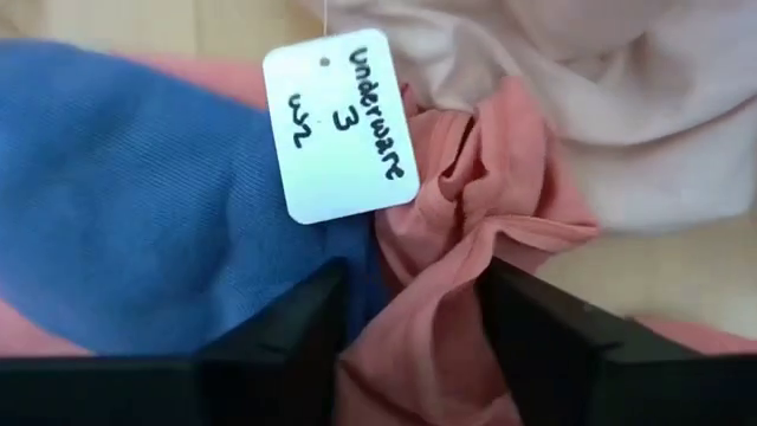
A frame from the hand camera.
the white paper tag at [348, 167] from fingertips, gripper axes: left 0.017 metres, then up 0.033 metres, then back 0.003 metres
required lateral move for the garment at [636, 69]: right
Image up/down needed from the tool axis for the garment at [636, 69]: up
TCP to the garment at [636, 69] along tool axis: 0.029 metres
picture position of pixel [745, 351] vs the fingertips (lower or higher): lower
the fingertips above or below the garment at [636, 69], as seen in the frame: below
